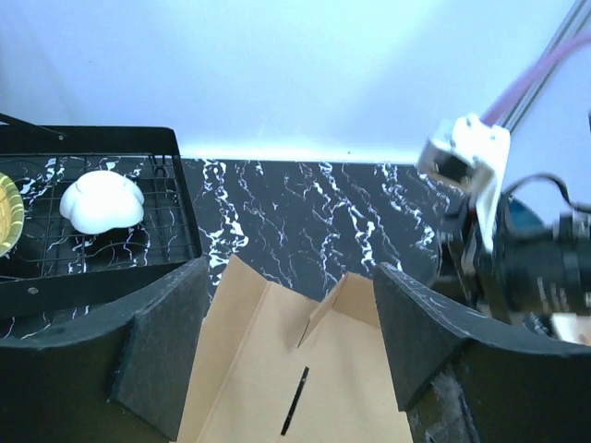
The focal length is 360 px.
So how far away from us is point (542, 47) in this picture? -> 70.1 centimetres
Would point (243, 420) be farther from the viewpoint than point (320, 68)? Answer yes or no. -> No
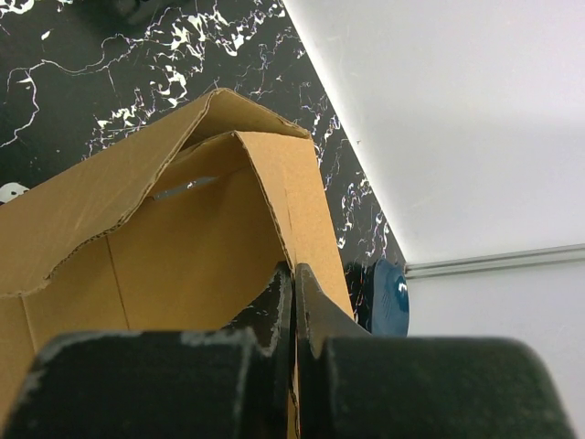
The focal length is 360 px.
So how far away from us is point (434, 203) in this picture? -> 75.0 centimetres
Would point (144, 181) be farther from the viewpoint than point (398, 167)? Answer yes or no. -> No
